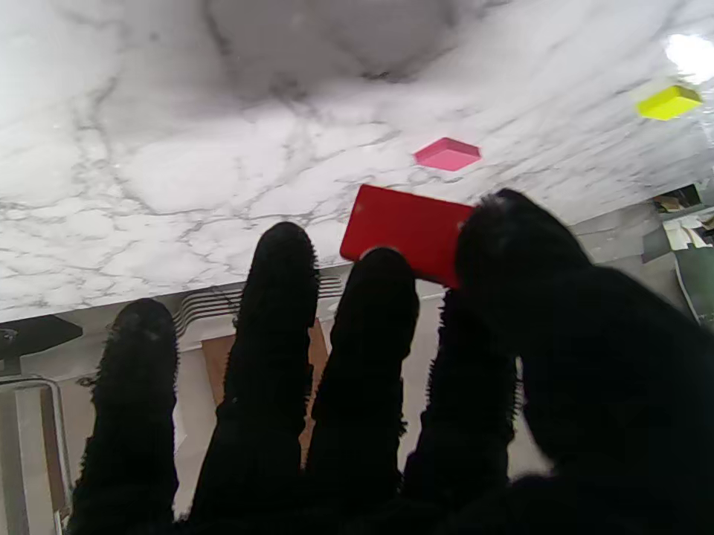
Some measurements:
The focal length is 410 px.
The nearer to the camera, of the red domino at pixel 406,233 and the spot at 580,276, is the spot at 580,276.
A string stretched from the red domino at pixel 406,233 to the spot at 251,371 would measure 5.3 cm.
From the lens, the spot at 251,371 is about 10.2 cm away.
